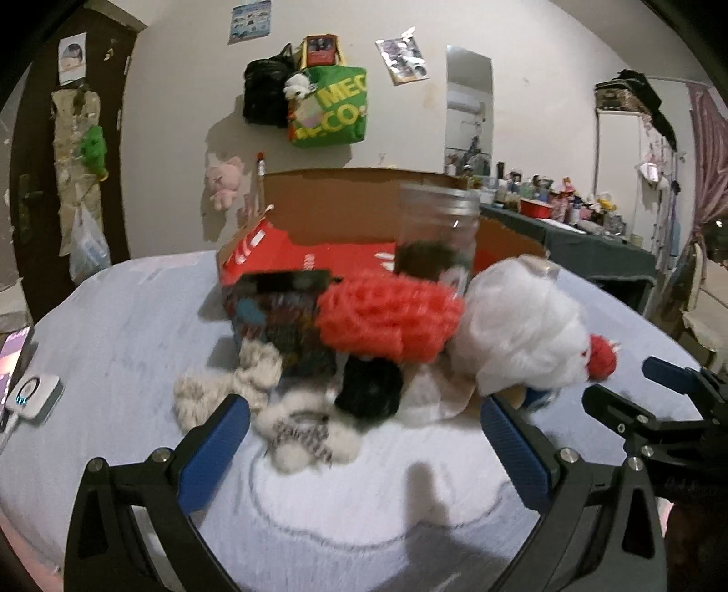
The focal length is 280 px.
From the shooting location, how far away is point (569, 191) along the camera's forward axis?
127.4 centimetres

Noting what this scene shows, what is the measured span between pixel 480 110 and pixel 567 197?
0.656 m

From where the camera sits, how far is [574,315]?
132mm

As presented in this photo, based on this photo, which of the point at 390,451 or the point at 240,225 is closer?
the point at 390,451

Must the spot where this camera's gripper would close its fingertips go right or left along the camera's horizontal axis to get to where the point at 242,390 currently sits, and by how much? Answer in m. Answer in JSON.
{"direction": "left", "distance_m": 0.070}

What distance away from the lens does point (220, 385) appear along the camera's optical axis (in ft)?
0.512

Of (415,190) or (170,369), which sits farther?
(170,369)

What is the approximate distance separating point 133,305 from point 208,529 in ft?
1.032

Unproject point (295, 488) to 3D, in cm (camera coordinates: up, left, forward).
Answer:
(-8.4, 3.4, 11.5)

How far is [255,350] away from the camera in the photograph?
0.527 ft

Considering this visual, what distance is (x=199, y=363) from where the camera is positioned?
0.630ft

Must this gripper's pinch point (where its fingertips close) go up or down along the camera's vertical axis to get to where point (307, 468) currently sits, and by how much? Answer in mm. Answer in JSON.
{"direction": "down", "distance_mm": 43}

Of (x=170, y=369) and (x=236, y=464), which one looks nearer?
(x=236, y=464)

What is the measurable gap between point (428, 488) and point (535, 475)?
2.76 inches

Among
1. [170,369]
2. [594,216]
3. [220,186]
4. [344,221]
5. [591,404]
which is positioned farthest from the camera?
[594,216]

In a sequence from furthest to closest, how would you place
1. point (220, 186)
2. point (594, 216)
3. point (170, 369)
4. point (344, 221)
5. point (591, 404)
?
point (594, 216) → point (220, 186) → point (344, 221) → point (170, 369) → point (591, 404)

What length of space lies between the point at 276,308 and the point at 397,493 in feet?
0.411

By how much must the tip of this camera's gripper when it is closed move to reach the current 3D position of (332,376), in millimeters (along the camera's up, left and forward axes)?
(-8, 22, 62)

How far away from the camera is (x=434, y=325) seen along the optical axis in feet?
0.441

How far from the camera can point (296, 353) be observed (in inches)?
7.20

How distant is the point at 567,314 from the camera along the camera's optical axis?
13.0 cm

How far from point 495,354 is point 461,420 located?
0.157 feet

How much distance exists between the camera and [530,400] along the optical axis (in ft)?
0.518

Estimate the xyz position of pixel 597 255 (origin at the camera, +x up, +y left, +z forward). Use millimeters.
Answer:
(253, -973, 846)

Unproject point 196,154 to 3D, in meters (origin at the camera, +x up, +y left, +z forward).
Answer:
(0.784, 0.818, 1.010)

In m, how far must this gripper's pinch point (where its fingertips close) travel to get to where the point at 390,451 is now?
0.041

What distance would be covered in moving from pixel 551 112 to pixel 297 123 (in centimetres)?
155.0
